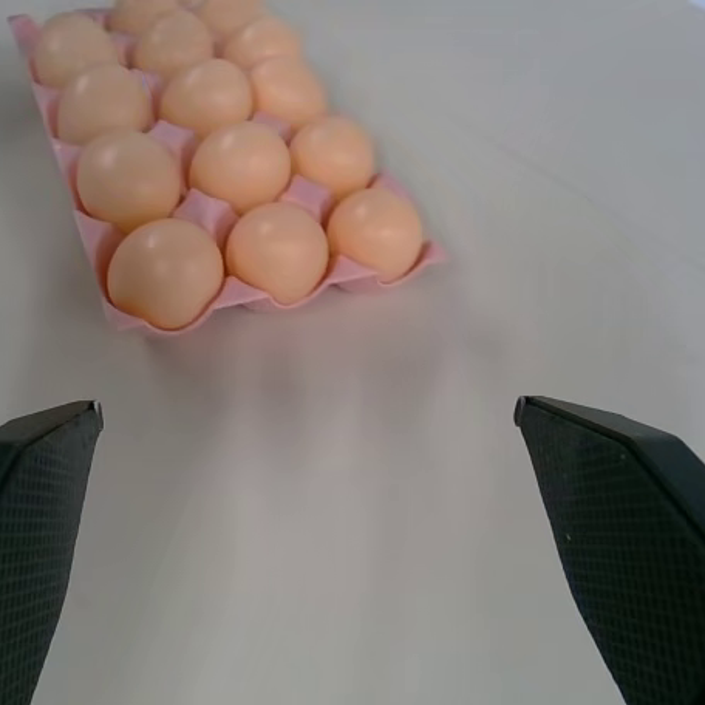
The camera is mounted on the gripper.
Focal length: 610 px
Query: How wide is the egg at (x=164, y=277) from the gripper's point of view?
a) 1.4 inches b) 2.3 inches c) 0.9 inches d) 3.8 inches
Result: a) 1.4 inches
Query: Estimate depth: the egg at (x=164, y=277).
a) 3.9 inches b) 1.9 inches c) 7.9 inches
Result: c) 7.9 inches
